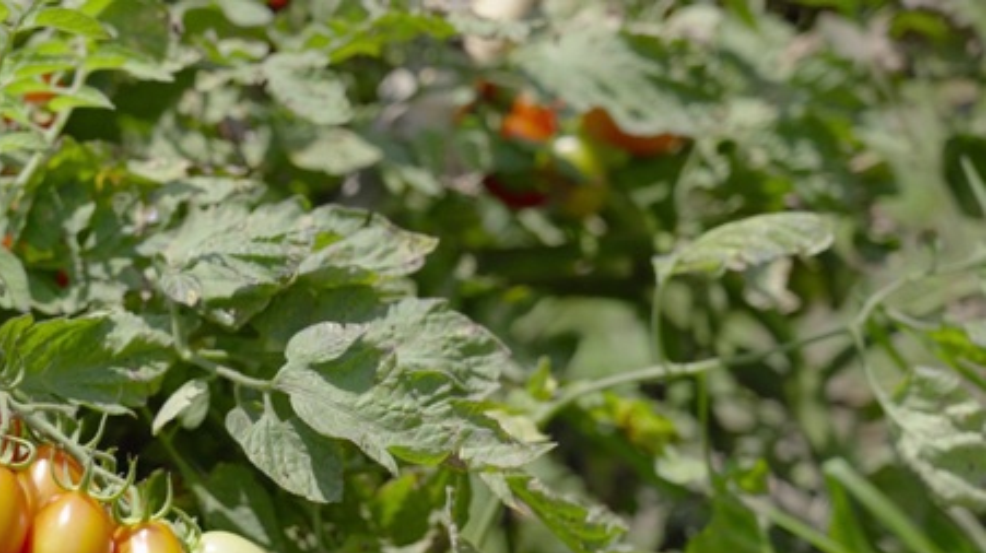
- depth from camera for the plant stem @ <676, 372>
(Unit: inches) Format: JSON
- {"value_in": 38}
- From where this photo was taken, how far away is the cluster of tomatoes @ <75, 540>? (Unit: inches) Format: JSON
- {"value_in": 29}
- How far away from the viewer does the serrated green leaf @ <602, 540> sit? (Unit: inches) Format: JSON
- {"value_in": 33}
